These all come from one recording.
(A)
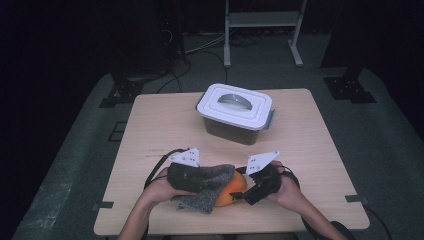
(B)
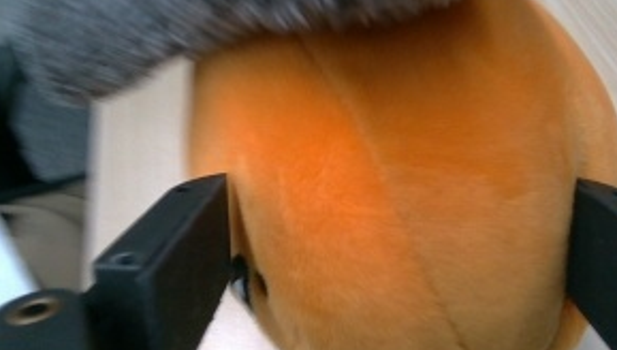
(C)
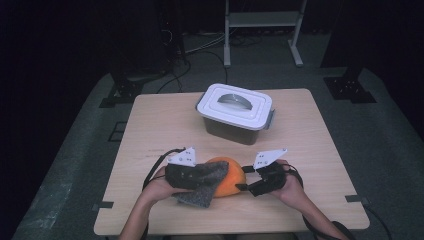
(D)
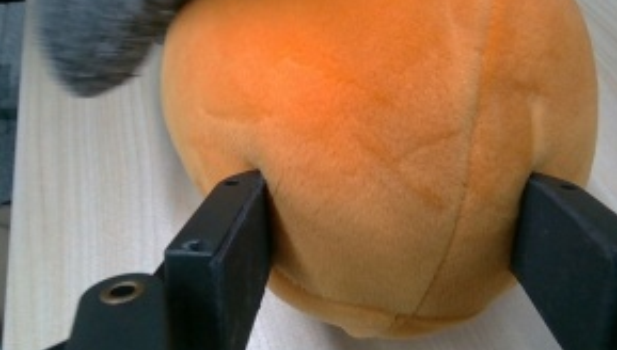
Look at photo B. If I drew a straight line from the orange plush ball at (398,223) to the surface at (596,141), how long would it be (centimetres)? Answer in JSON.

{"value_cm": 5.1}

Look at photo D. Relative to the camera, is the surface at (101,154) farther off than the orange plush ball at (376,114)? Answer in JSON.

{"value": true}

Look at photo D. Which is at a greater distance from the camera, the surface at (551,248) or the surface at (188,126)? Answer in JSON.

{"value": "surface at (188,126)"}

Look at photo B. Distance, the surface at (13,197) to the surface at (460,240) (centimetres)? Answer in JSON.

{"value_cm": 47.7}

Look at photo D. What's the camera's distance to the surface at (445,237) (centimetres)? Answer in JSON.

{"value_cm": 8.3}

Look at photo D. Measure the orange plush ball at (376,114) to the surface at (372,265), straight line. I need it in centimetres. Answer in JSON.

{"value_cm": 2.9}

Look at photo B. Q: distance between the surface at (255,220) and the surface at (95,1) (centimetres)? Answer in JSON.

{"value_cm": 5.8}

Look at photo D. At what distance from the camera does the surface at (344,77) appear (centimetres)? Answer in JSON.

{"value_cm": 8.2}

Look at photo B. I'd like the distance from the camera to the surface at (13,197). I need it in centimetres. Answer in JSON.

{"value_cm": 45.1}

